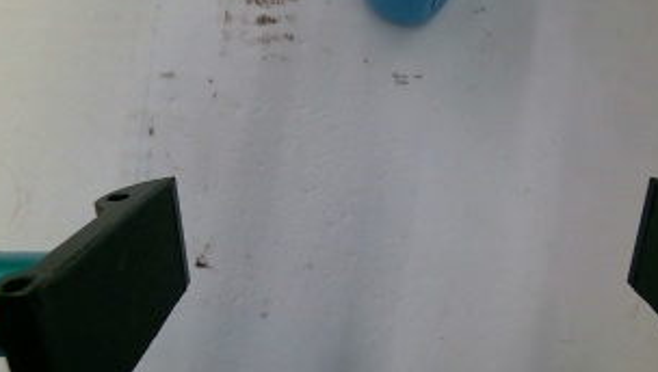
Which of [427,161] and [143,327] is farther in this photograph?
[427,161]

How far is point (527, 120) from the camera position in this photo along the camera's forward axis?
0.811 feet

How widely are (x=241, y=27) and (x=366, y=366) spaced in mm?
194

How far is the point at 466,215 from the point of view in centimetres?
24.6

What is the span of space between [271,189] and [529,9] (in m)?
0.17

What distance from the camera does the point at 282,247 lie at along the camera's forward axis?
0.25 metres

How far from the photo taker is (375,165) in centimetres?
25.1

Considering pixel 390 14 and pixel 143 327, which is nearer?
pixel 143 327

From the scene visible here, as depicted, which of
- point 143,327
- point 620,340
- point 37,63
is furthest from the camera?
point 37,63

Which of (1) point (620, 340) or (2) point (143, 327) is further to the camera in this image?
(1) point (620, 340)

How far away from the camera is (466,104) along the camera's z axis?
0.820ft

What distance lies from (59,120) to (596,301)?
0.30 m

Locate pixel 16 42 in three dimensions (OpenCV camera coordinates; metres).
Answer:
(-0.170, -0.079, 0.269)

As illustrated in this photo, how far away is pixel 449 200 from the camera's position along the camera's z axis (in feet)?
0.81

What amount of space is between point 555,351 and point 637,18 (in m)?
0.19

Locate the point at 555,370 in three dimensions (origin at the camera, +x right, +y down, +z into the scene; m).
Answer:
(0.119, 0.097, 0.238)

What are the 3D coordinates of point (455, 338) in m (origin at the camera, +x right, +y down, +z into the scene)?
(0.067, 0.080, 0.242)

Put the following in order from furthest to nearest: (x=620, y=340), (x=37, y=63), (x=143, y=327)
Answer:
(x=37, y=63)
(x=620, y=340)
(x=143, y=327)

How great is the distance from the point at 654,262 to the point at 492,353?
172mm

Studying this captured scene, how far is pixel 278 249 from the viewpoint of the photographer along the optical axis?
0.25 metres

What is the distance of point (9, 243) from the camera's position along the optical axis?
261 mm

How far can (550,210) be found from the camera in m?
0.24

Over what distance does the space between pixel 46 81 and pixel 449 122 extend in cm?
21.9
